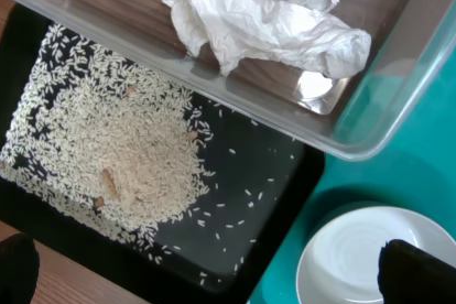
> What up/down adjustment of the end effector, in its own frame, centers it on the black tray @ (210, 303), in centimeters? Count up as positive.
-21.4
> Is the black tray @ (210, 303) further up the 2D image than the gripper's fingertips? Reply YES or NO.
NO
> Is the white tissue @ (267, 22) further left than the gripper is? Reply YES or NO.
NO
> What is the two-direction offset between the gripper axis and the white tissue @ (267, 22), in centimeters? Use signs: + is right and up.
[3.8, 3.0]
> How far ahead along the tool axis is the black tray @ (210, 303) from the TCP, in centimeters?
15.0
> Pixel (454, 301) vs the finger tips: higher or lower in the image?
lower
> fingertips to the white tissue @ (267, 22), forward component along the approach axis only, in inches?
7.0
